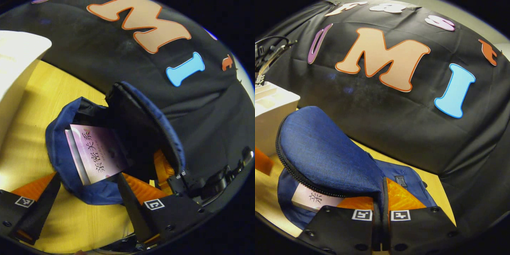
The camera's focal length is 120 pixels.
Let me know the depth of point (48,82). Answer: about 29.3 cm
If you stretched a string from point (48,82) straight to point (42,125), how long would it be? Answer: about 19.6 cm
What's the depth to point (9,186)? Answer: about 9.1 cm
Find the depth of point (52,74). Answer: about 32.6 cm
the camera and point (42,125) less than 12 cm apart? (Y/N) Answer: N
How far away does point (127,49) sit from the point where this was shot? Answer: about 34.6 cm
